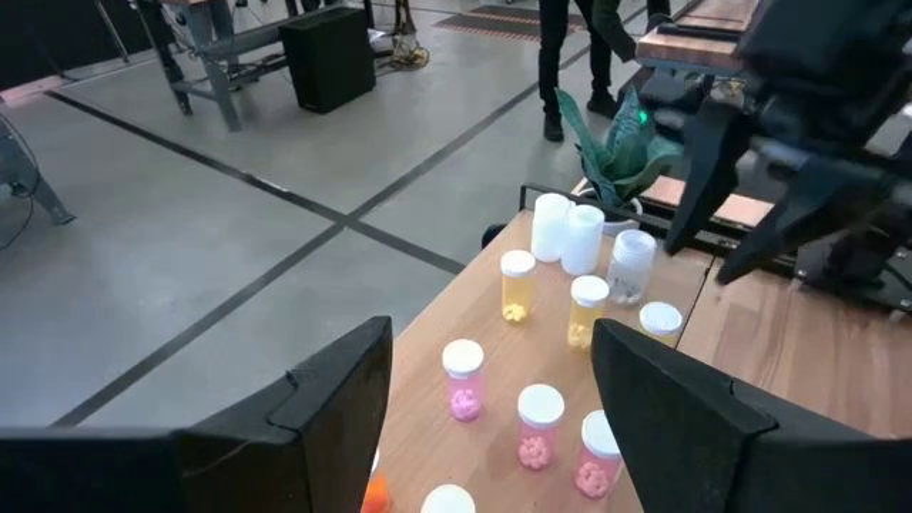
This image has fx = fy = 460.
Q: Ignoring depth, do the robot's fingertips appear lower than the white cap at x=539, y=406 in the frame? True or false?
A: false
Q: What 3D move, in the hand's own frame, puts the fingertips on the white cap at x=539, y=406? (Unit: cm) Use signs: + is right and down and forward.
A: 3.6, 11.4, 12.4
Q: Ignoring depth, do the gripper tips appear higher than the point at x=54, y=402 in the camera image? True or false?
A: true
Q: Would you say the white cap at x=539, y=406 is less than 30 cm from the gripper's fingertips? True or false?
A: true
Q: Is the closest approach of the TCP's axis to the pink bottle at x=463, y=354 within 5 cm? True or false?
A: false
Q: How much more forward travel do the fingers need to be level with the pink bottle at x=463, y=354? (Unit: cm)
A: 16.1
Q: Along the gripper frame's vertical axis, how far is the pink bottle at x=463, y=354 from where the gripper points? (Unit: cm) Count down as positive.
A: 10.2
